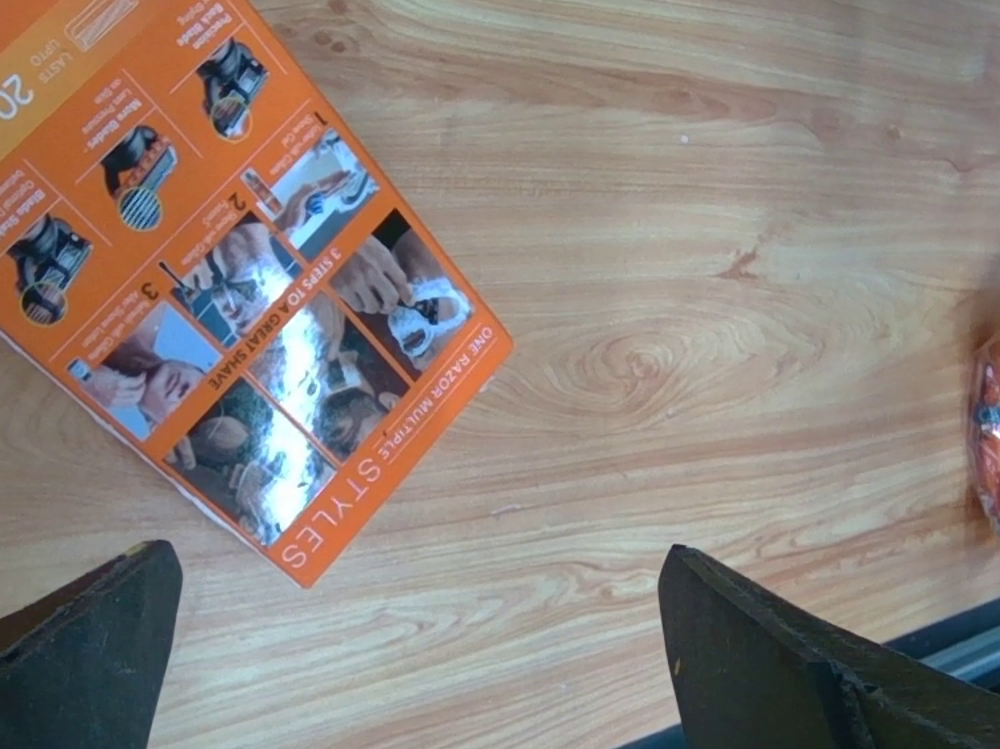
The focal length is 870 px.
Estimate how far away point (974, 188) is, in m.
0.43
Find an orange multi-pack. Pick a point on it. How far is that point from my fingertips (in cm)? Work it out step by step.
Where the fingertips would meet: at (418, 566), depth: about 14.9 cm
Orange multi-pack: at (70, 123), depth: about 19.6 cm
Forward = object depth - fingertip depth = 19.6 - 14.9 = 4.7 cm
Right of the fingertips: about -8.0 cm
Down from the fingertips: about -9.5 cm
Straight-line distance = sqrt(forward^2 + right^2 + down^2) = sqrt(4.7^2 + (-8.0)^2 + (-9.5)^2) = 13.3 cm
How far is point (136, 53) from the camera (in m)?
0.20
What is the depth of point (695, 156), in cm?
32.9
